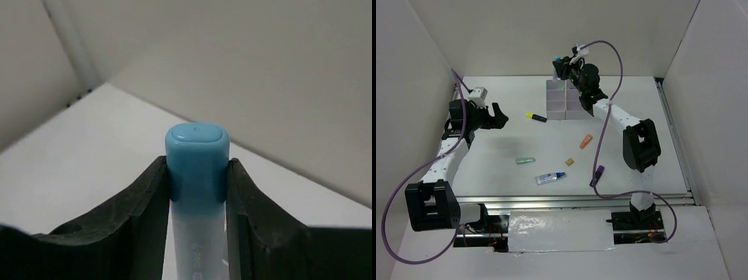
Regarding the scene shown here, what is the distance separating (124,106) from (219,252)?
1.911 ft

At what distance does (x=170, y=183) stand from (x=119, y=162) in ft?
1.580

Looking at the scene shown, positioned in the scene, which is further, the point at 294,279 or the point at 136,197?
the point at 136,197

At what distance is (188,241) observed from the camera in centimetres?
15.5

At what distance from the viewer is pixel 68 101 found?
79.7 cm

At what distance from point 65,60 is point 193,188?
0.695 metres

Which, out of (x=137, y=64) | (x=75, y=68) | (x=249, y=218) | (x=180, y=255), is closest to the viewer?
(x=249, y=218)

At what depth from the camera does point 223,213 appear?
14.6 centimetres

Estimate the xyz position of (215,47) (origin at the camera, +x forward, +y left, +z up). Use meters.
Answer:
(0.476, -0.041, 0.127)

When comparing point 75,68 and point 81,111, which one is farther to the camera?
point 75,68

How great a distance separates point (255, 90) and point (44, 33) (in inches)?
17.94

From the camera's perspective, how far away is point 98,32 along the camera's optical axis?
67.2cm

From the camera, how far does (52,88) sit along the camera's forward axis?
2.480 ft

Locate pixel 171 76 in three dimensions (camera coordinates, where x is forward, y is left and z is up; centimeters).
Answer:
(59.8, 2.3, 10.8)

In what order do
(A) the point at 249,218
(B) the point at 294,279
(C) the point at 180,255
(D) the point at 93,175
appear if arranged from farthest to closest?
(D) the point at 93,175 > (C) the point at 180,255 > (A) the point at 249,218 > (B) the point at 294,279

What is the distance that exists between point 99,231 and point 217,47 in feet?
1.399

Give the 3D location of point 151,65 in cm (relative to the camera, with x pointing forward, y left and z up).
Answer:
(61.8, 6.0, 13.2)

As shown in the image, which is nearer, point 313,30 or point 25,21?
point 313,30

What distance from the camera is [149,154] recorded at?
61.1 centimetres

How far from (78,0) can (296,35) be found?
17.52 inches

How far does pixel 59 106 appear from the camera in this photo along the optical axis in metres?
0.785

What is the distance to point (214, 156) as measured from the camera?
126 millimetres

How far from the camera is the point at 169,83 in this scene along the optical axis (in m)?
0.616
